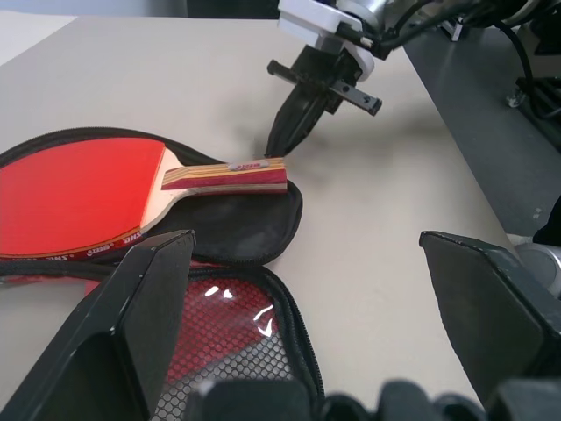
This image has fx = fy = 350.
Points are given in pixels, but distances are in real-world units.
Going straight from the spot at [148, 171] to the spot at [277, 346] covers 0.176m.
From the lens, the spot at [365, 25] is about 0.252m away.
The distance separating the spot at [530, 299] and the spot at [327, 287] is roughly 0.187m.
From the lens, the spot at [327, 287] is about 0.245m away.
